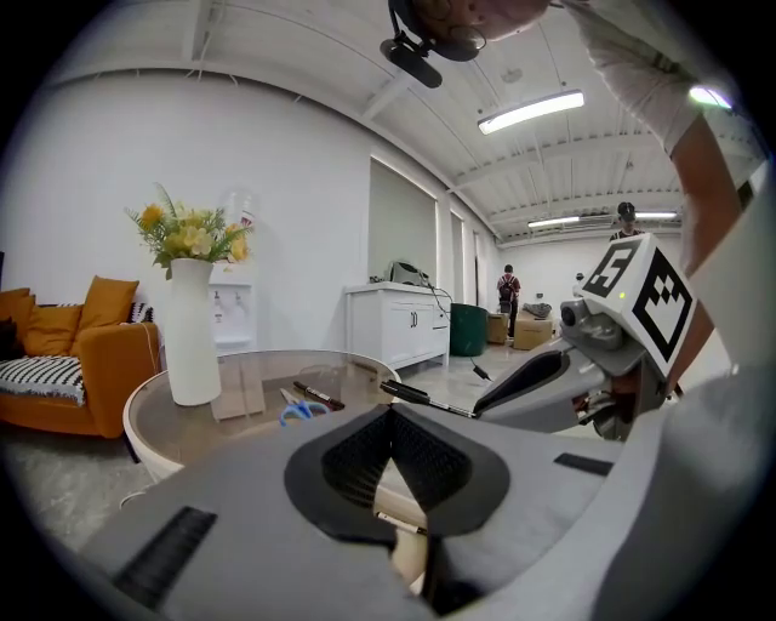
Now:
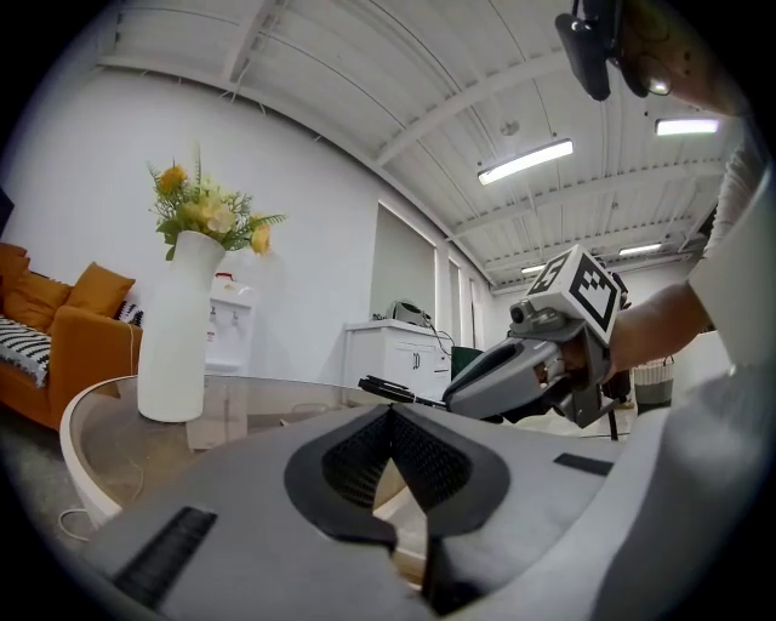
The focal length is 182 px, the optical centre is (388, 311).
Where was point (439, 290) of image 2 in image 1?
[440, 245]
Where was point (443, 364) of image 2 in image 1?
[441, 321]
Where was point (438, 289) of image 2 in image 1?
[439, 244]
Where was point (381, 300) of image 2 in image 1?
[378, 258]
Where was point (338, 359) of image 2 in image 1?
[341, 322]
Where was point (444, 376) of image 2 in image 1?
[443, 332]
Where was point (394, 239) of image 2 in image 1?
[390, 193]
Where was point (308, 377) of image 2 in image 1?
[314, 341]
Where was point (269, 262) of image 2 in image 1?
[261, 237]
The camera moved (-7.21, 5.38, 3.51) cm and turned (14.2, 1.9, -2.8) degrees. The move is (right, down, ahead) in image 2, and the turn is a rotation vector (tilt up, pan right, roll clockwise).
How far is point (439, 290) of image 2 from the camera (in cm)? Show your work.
Match in image 1: (440, 245)
Lens distortion: small
With the camera's turn undone = (440, 245) rotated by (-14.2, -1.9, 2.8) degrees = (433, 295)
Parallax in x = 433 − 439 = -6 px, too small to triangulate
Estimated depth ≈ 306.4 cm
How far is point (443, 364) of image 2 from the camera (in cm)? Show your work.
Match in image 1: (441, 321)
Lens distortion: small
With the camera's turn undone = (441, 321) rotated by (-14.2, -1.9, 2.8) degrees = (435, 370)
Parallax in x = 435 − 443 = -8 px, too small to triangulate
Estimated depth ≈ 173.0 cm
